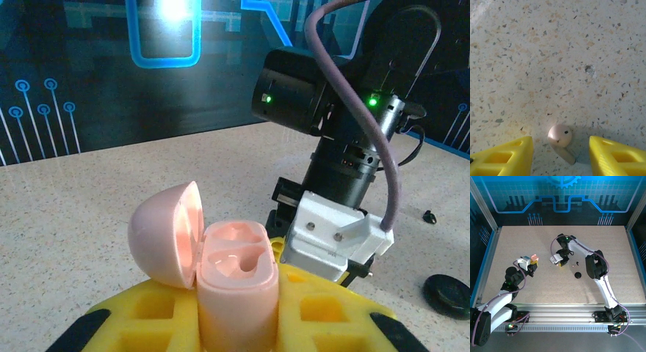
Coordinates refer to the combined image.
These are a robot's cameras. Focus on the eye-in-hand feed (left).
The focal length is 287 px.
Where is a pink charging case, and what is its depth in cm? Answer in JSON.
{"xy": [237, 293], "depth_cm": 6.0}
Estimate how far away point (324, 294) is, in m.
0.068
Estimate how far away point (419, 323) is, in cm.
28.6
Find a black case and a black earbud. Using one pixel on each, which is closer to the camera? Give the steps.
Black case: pixel (450, 295), depth ≈ 29.5 cm
Black earbud: pixel (430, 215), depth ≈ 42.8 cm
Comparison: 29.5 < 42.8
Answer: black case
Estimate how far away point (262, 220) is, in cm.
40.2
